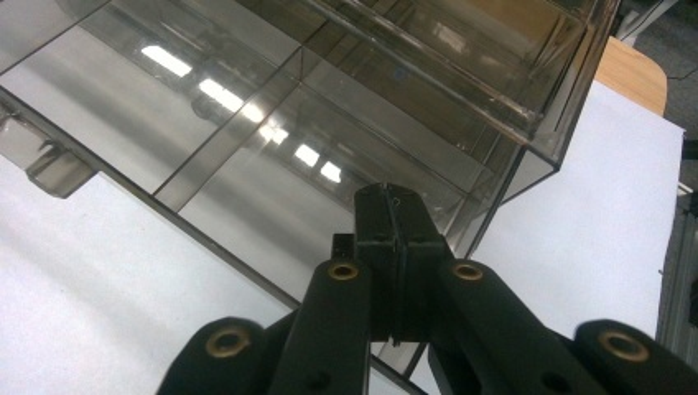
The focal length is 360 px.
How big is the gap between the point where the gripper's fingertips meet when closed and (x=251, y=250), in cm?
8.3

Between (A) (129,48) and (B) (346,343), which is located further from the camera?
(A) (129,48)

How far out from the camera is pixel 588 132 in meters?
0.246

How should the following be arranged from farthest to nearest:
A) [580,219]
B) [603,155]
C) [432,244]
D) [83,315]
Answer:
[603,155], [580,219], [83,315], [432,244]

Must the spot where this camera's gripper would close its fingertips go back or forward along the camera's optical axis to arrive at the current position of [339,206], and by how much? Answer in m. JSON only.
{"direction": "forward", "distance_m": 0.076}

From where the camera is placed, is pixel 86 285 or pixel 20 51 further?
pixel 20 51

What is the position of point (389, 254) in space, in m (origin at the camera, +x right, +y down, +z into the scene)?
(0.009, 0.013, 0.079)

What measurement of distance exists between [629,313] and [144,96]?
292 mm

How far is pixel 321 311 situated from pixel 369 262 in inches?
0.82

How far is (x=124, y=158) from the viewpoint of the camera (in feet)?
0.581

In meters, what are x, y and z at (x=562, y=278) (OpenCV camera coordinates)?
(0.119, 0.046, 0.198)

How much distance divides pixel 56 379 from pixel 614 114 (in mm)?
355

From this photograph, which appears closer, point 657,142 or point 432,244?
point 432,244

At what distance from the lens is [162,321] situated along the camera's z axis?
0.500 ft

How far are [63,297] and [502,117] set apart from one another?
17.9 cm

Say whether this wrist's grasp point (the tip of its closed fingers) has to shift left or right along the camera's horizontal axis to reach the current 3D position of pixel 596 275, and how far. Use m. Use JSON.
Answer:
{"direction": "right", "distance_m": 0.133}

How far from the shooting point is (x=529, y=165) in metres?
0.087

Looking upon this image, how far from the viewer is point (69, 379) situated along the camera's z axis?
0.139 m

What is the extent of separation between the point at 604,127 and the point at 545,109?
203mm

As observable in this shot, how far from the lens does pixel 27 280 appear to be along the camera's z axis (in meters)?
0.149

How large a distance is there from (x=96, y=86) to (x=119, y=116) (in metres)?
0.022

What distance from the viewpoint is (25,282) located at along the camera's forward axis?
148 mm

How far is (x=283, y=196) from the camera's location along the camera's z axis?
18.6 centimetres

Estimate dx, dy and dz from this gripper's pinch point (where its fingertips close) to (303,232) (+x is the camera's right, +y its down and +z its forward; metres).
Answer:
(-0.031, 0.011, 0.067)

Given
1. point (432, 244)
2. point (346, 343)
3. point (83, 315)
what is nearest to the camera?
point (346, 343)

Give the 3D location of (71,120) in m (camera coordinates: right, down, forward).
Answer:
(-0.140, -0.038, 0.179)

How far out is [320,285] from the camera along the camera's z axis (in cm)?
6.8
